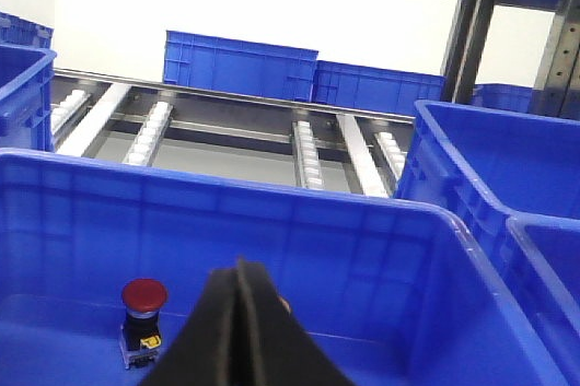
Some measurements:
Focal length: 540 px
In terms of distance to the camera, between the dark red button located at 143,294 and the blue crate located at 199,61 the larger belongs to the blue crate.
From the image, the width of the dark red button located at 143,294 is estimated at 0.038 metres.
